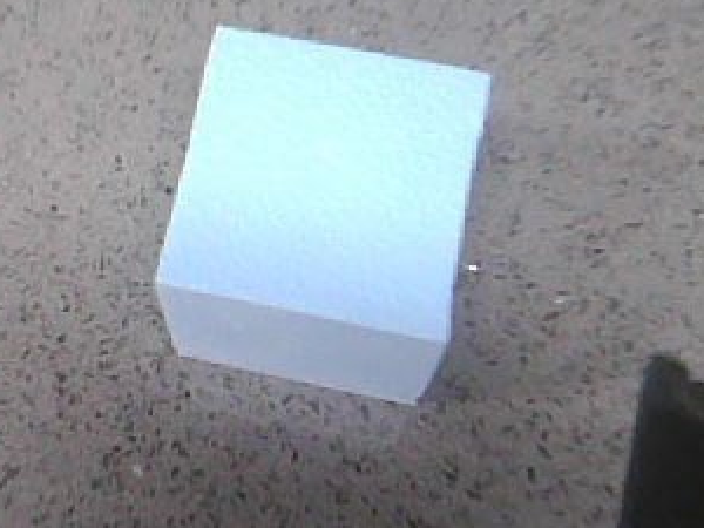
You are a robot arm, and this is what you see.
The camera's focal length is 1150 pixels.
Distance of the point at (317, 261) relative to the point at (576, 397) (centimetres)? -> Approximately 8.9 centimeters
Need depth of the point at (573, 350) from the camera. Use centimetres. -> Approximately 29.0 centimeters
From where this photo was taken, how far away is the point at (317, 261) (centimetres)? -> Approximately 22.9 centimeters
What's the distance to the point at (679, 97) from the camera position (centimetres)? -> Approximately 31.5 centimeters
